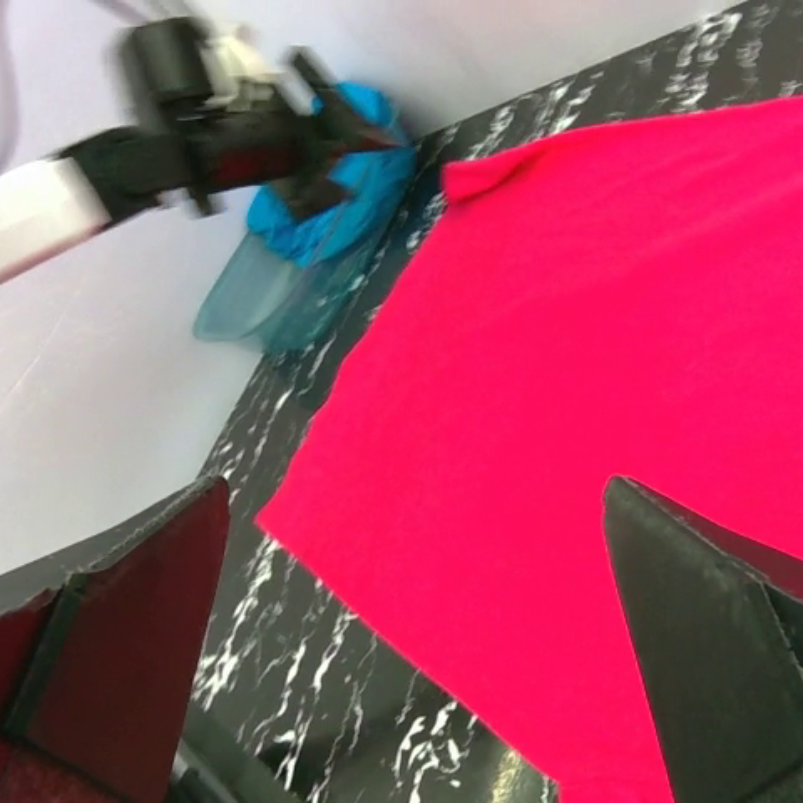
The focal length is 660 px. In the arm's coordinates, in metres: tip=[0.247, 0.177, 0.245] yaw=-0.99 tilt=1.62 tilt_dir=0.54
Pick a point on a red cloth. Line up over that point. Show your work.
Red cloth: at (695, 305)
Spot straight below the gripper: (774, 736)
Gap right in the image ≈ 0.045 m, after correcting for the viewing angle (in raw pixels, the point is left of the landing spot)
Gap up in the image ≈ 0.247 m
Image right, in the arm's axes = (cos(yaw), sin(yaw)) = (cos(-0.99), sin(-0.99)) = (0.549, -0.836)
Image up, in the arm's axes = (-sin(yaw), cos(yaw)) = (0.836, 0.549)
Move = gap right × image right + gap up × image up = 0.045 × (0.549, -0.836) + 0.247 × (0.836, 0.549) = (0.231, 0.098) m
New position = tip + move = (0.247, 0.177) + (0.231, 0.098) = (0.478, 0.275) m
Length of the move = √(0.231² + 0.098²) = 0.251 m
Lined up to begin with (within 0.02 m)? 0.251 ≥ 0.02, so no
